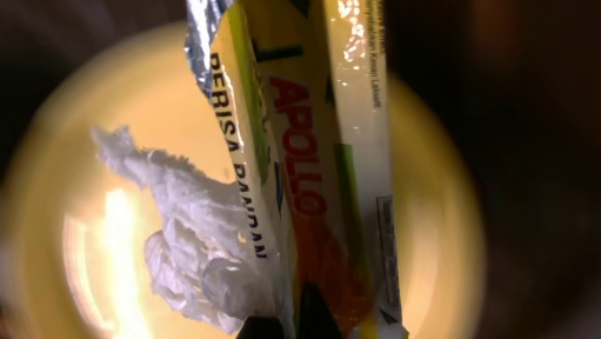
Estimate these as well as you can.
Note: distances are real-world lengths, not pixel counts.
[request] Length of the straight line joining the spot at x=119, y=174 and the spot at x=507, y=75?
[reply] ~6.4 inches
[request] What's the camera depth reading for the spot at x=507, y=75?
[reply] It's 6.1 inches away.
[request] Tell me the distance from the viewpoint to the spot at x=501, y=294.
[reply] Roughly 6.6 inches.
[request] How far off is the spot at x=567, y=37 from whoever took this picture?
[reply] Its depth is about 6.1 inches.
